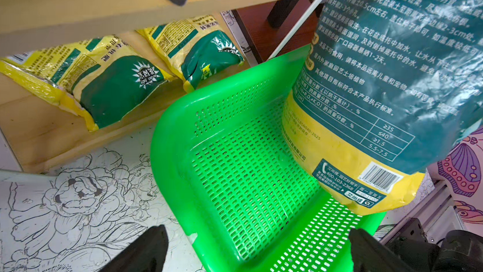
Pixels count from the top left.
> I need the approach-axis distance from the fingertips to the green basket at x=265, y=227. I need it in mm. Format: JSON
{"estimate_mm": 143}
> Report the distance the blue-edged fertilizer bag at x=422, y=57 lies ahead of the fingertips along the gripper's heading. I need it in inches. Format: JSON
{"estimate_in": 3.7}
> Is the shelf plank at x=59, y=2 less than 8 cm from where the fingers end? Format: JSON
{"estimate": false}
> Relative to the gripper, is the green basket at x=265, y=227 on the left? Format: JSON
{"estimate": false}
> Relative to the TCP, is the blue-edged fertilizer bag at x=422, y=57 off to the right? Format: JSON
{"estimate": true}
